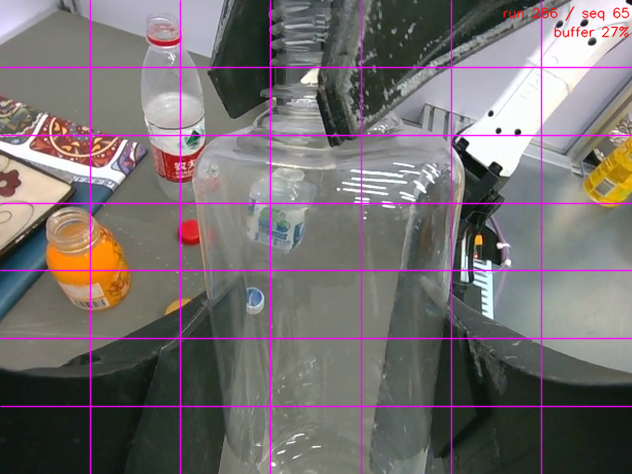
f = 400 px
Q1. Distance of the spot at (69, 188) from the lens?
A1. Approx. 0.487 m

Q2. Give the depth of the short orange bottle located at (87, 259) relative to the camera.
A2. Approx. 0.369 m

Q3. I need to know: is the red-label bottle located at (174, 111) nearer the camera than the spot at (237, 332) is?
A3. No

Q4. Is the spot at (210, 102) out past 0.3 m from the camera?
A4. Yes

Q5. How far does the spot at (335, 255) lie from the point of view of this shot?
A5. Approx. 0.083 m

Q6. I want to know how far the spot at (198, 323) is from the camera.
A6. Approx. 0.101 m

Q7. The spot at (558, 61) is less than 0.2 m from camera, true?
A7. No

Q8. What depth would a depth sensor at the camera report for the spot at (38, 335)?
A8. Approx. 0.404 m

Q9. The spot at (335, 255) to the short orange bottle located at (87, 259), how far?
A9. Approx. 0.357 m

